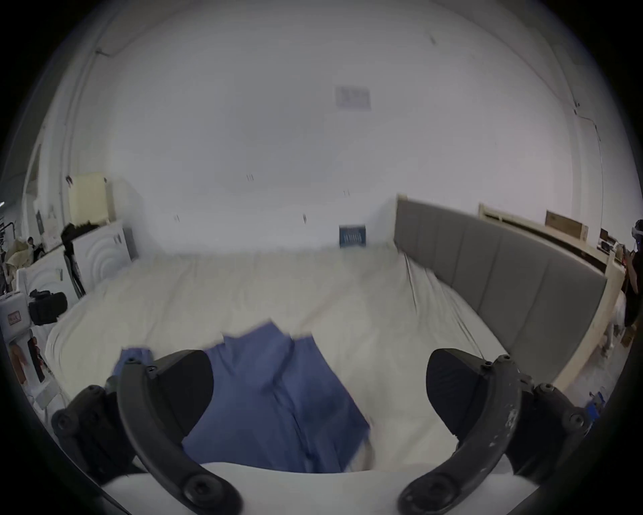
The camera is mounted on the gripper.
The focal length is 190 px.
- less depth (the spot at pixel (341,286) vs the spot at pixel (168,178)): the spot at pixel (341,286)
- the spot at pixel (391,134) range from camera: 101.9 cm
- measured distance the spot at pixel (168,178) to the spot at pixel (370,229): 153.3 cm
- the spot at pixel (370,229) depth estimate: 124.9 cm
